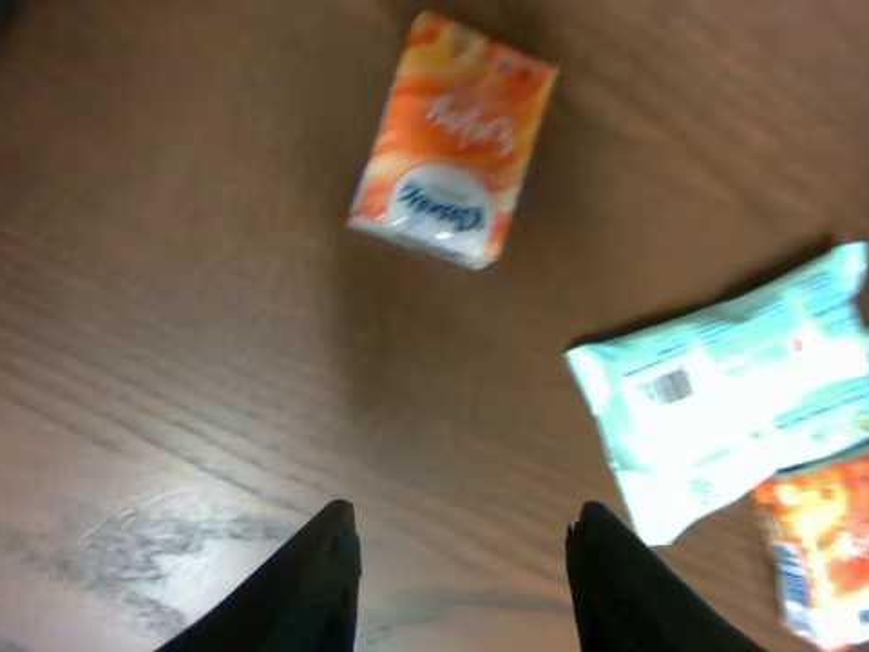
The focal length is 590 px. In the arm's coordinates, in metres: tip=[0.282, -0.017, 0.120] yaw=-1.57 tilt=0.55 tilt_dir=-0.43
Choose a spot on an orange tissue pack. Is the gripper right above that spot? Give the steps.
Orange tissue pack: pixel (437, 198)
Going straight down, the gripper lands at: (369, 428)
Error right in the picture ≈ 0.018 m
Error up in the picture ≈ 0.081 m
Picture right, in the arm's axes = (cos(yaw), sin(yaw)) = (cos(-1.57), sin(-1.57)) = (0.001, -1.000)
Picture up, in the arm's axes = (-sin(yaw), cos(yaw)) = (1.000, 0.001)
Move = error right × picture right + error up × picture up = 0.018 × (0.001, -1.000) + 0.081 × (1.000, 0.001) = (0.081, -0.018) m
Goal = tip + move = (0.282, -0.017) + (0.081, -0.018) = (0.363, -0.035) m
Length of the move = √(0.081² + (-0.018)²) = 0.083 m
Lined up (within 0.02 m)? 0.083 ≥ 0.02, so no
